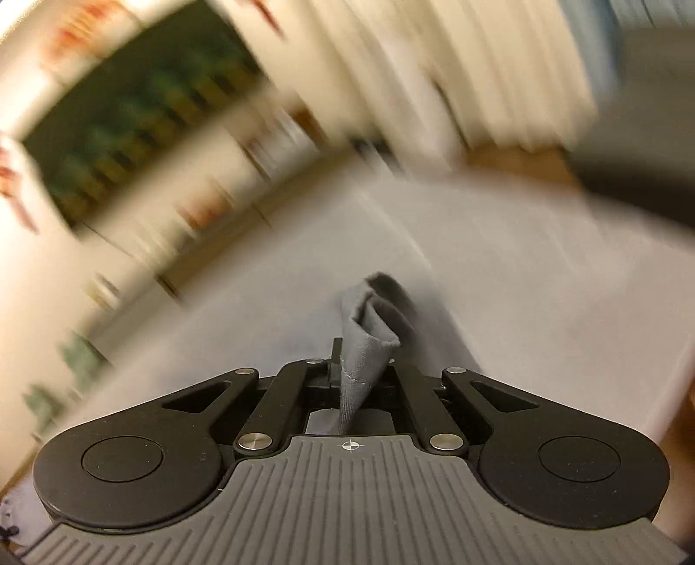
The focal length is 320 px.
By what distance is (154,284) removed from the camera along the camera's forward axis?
1.375 meters

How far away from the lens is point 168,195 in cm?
152.8

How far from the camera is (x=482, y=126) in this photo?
60.48 inches

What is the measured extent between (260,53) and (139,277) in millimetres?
1357

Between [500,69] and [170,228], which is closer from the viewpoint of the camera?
[500,69]

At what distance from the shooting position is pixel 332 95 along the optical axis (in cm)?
168.5

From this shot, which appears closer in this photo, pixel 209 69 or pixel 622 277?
pixel 622 277

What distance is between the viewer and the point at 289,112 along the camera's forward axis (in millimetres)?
1629

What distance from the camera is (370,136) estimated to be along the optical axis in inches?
67.72

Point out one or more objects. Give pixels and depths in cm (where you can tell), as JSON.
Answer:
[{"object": "pale grey tabletop", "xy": [544, 279]}, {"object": "dark green board", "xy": [143, 126], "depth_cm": 125.2}]

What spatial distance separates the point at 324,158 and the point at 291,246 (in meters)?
1.002

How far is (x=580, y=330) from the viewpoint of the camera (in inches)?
8.81

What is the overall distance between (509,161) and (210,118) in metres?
1.507

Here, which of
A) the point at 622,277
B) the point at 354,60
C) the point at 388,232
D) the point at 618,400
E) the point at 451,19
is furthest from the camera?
the point at 354,60

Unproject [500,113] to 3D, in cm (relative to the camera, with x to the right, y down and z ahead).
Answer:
(74.7, -86.6, 139.4)

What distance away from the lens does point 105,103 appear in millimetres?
1096

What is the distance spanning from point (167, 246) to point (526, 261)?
1.593 meters

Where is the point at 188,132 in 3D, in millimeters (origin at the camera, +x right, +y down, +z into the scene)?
(-857, -764, 1377)
